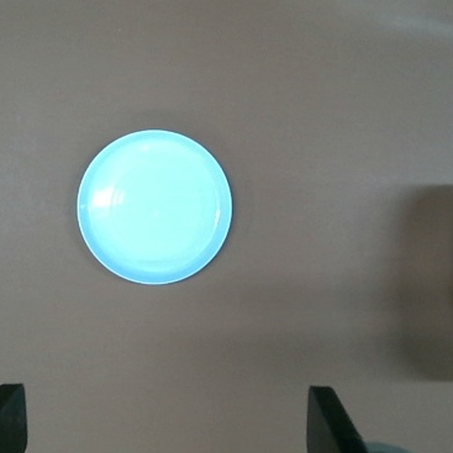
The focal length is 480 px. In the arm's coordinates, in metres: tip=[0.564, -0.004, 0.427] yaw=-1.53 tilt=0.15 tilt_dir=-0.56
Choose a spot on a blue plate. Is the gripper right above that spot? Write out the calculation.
Blue plate: at (156, 193)
Where the gripper would land: (160, 295)
Error right in the image ≈ -0.003 m
Error up in the image ≈ 0.125 m
Image right, in the arm's axes = (cos(yaw), sin(yaw)) = (cos(-1.53), sin(-1.53)) = (0.041, -0.999)
Image up, in the arm's axes = (-sin(yaw), cos(yaw)) = (0.999, 0.041)
Move = error right × image right + error up × image up = -0.003 × (0.041, -0.999) + 0.125 × (0.999, 0.041) = (0.125, 0.008) m
Goal = tip + move = (0.564, -0.004) + (0.125, 0.008) = (0.689, 0.004) m
Length of the move = √(0.125² + 0.008²) = 0.125 m
Lined up (within 0.02 m)? 0.125 ≥ 0.02, so no
